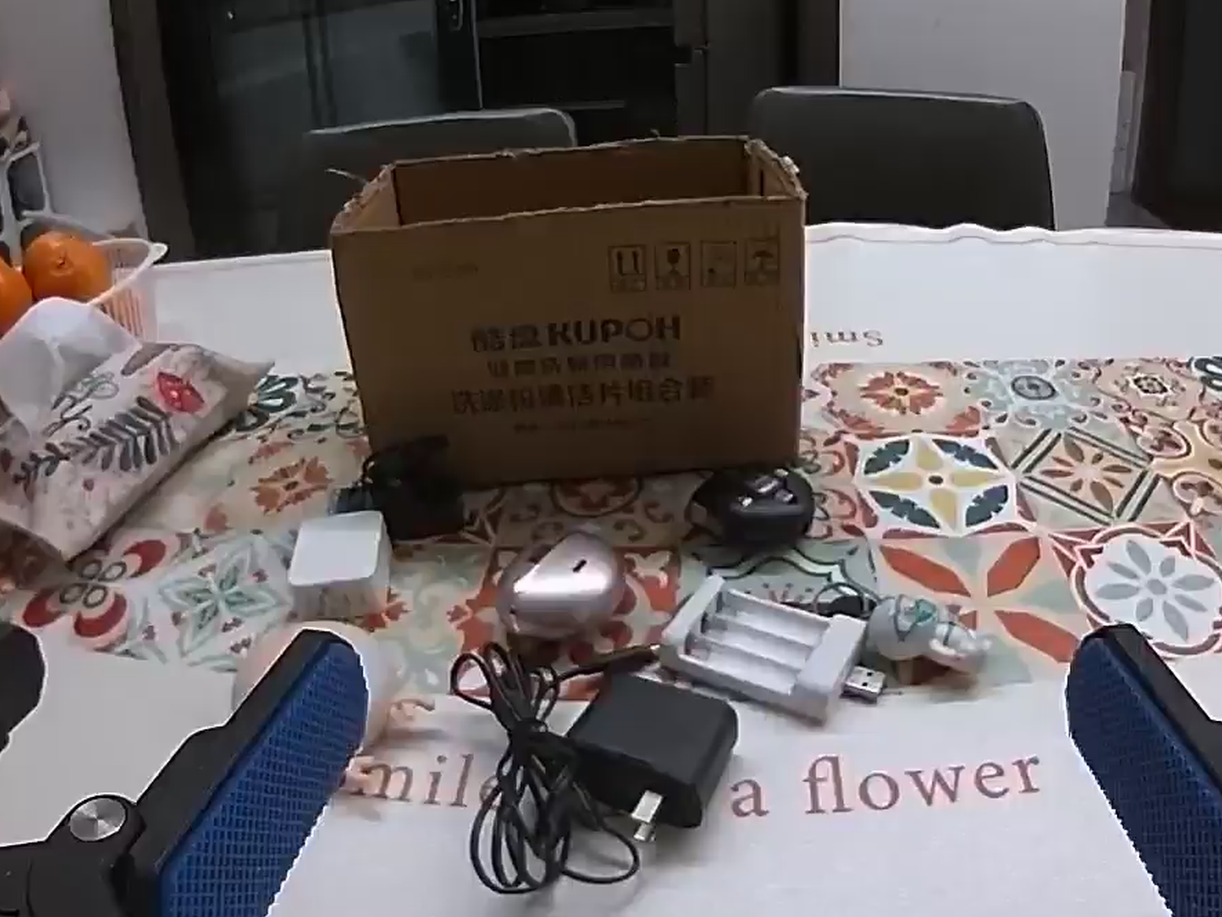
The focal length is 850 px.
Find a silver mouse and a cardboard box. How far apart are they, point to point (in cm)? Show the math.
Silver mouse: pixel (558, 595), depth ≈ 33.2 cm
Cardboard box: pixel (558, 315), depth ≈ 39.6 cm
Difference in the image plane ≈ 11.8 cm
Depth difference = 39.6 - 33.2 = 6.4 cm
Total distance = √(difference in the image plane² + depth difference²) = √(11.8² + 6.4²) = 13.4 cm
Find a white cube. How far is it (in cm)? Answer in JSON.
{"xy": [343, 558], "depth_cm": 35.6}
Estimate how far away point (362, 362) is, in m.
0.396
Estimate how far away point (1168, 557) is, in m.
0.373
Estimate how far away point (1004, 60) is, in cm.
148.3
